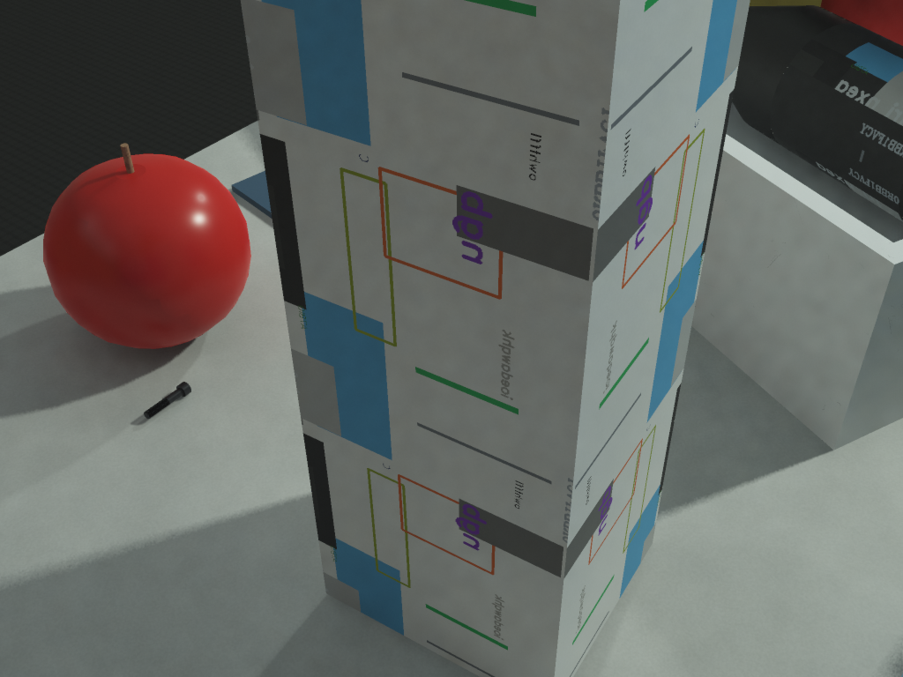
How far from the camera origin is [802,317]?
0.33 metres

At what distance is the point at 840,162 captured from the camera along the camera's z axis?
0.43 metres

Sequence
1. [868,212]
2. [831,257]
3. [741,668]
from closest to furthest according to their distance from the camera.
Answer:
[741,668], [831,257], [868,212]

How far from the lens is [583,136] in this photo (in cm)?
16.1

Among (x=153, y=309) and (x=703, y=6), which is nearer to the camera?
(x=703, y=6)

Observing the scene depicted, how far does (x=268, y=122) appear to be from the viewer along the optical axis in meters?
0.20

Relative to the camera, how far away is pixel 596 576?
257 mm

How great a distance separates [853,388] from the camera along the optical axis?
1.053 feet

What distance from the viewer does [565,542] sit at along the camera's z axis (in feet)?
0.73

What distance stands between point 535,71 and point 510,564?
0.400 feet

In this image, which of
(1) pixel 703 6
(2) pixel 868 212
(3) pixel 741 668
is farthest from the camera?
(2) pixel 868 212

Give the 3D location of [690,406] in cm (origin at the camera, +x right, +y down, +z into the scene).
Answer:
(8.2, 2.4, 35.5)

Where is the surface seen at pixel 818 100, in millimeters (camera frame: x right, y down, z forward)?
(154, -99, 432)

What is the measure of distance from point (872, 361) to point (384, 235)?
0.19 metres

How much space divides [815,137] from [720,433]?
0.16 meters

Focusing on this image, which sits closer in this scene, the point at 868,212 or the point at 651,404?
the point at 651,404

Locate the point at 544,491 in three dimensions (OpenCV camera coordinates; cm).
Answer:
(1.9, 3.2, 21.6)

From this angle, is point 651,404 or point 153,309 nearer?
point 651,404

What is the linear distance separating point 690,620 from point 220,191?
0.21 meters

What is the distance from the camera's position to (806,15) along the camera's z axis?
45.4cm

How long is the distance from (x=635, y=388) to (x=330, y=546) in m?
0.10

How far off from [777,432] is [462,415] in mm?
168

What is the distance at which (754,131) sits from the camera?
496 millimetres
